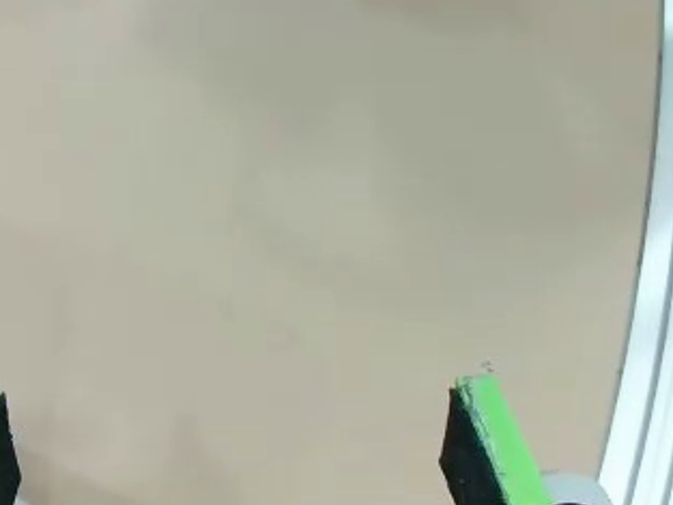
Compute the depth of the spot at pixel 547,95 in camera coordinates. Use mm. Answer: 471 mm
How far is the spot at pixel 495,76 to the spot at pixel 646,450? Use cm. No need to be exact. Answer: 29 cm
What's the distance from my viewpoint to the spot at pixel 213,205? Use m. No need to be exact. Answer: 0.44 m
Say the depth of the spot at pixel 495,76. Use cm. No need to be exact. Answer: 48 cm
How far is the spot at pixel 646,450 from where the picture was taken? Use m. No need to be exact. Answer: 0.53 m
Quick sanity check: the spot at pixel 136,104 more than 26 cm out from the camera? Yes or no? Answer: yes
